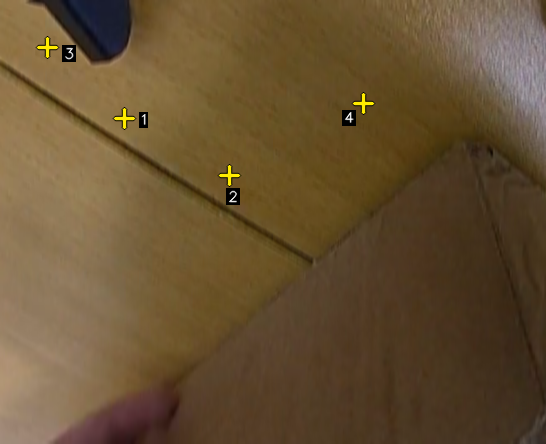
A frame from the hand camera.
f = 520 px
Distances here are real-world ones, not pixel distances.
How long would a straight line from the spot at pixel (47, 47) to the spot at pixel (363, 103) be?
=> Approximately 0.083 m
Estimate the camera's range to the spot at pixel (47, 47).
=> Approximately 0.119 m
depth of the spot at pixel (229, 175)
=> Approximately 0.136 m
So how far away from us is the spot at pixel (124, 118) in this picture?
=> Approximately 0.130 m
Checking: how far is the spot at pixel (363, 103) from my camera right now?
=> Approximately 0.121 m
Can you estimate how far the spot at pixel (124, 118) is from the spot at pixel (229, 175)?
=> Approximately 0.032 m
